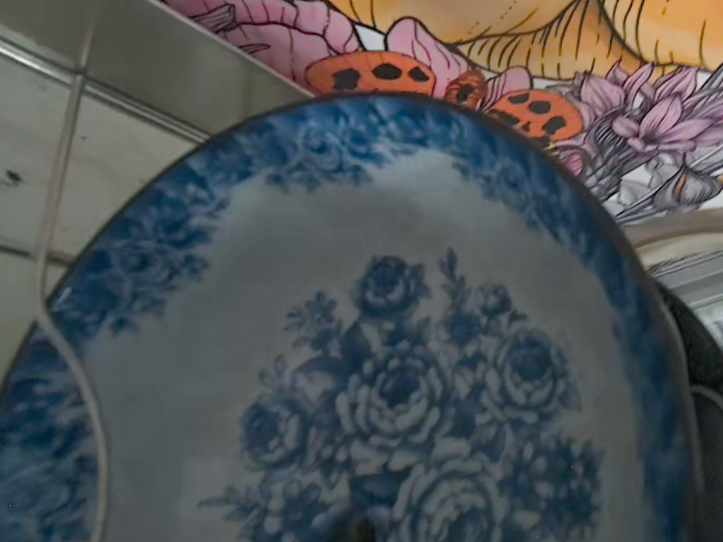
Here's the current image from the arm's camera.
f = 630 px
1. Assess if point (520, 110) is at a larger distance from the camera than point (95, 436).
Yes
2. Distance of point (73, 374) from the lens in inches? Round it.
5 inches
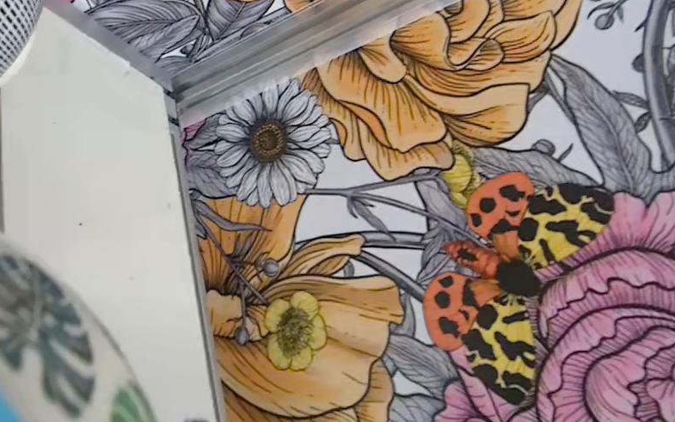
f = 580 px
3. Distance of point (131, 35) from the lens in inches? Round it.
20 inches
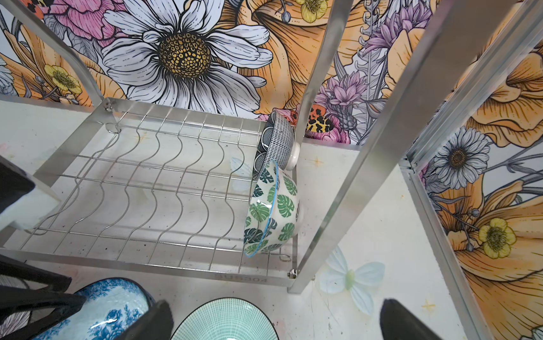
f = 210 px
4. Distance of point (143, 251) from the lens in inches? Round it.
12 inches
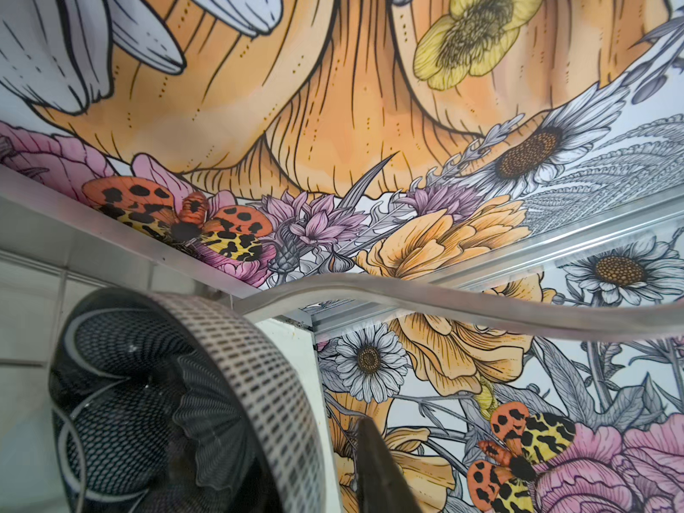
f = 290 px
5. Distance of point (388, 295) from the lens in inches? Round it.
5 inches
